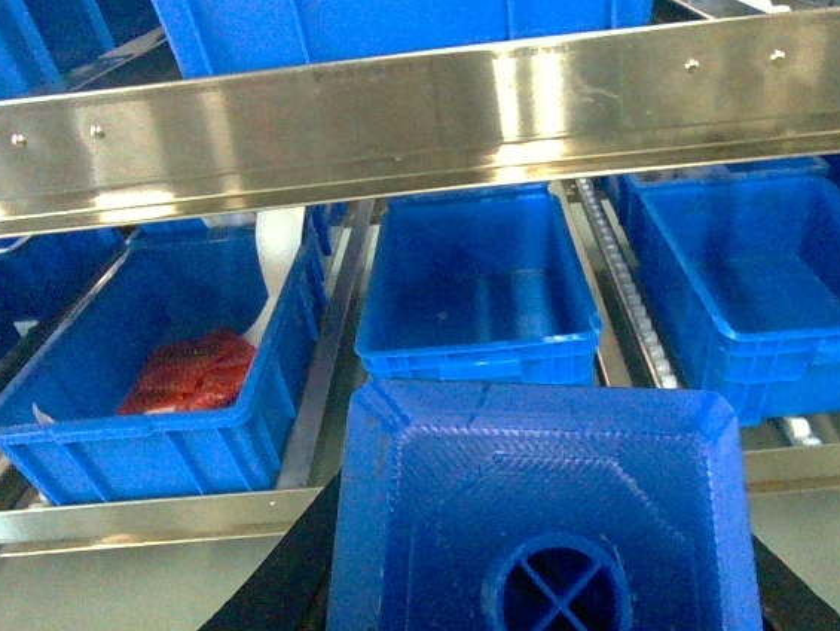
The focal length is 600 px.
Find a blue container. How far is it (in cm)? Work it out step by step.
Location: (527, 526)
Opposite edges: (338, 523), (748, 523)
Apparent size = 748 - 338 = 410 px
Real size ≈ 4.5 cm
Distance = focal length × real size / apparent size = 600 × 4.5 / 410 = 6.6 cm
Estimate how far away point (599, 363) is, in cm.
94.1
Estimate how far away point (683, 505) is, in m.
0.06
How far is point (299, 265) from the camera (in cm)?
101.7
